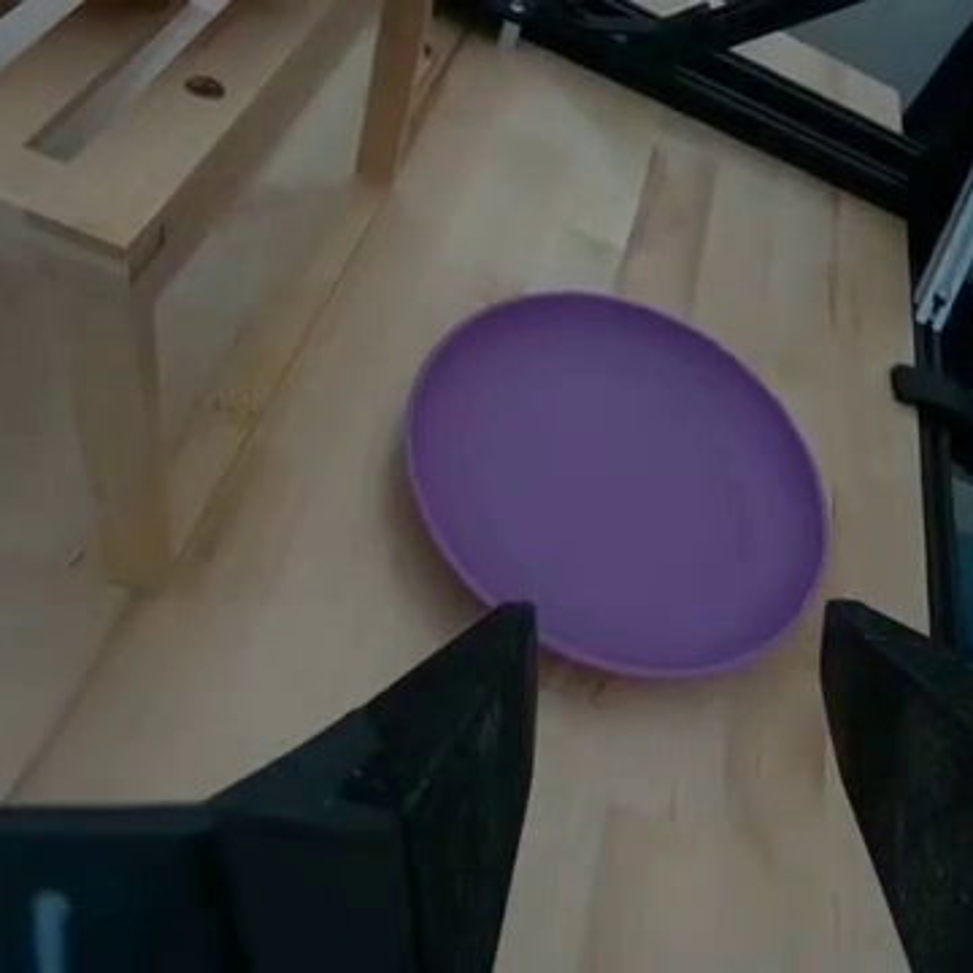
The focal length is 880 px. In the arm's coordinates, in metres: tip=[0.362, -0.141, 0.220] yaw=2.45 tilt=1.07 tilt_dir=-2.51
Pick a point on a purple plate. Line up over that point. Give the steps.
Purple plate: pixel (614, 474)
Spot straight below the gripper: (361, 969)
Error right in the image ≈ 0.077 m
Error up in the image ≈ 0.208 m
Image right, in the arm's axes = (cos(yaw), sin(yaw)) = (cos(2.45), sin(2.45)) = (-0.770, 0.638)
Image up, in the arm's axes = (-sin(yaw), cos(yaw)) = (-0.638, -0.770)
Move = error right · image right + error up · image up = 0.077 · (-0.770, 0.638) + 0.208 · (-0.638, -0.770) = (-0.192, -0.111) m
Goal = tip + move = (0.362, -0.141) + (-0.192, -0.111) = (0.170, -0.252) m
Distance to move = √((-0.192)² + (-0.111)²) = 0.222 m
Already lined up (within 0.02 m)? 0.222 ≥ 0.02, so no
